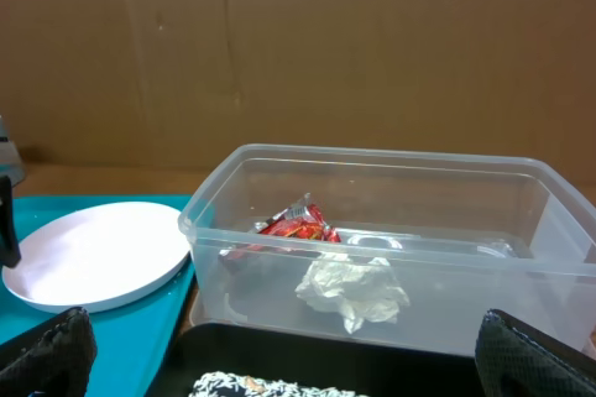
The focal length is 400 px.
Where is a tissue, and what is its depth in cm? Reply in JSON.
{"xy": [349, 288], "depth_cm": 29.6}
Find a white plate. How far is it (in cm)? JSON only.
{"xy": [106, 252], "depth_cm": 43.3}
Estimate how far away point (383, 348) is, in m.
0.261
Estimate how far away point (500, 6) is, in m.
0.496
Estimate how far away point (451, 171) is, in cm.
41.3
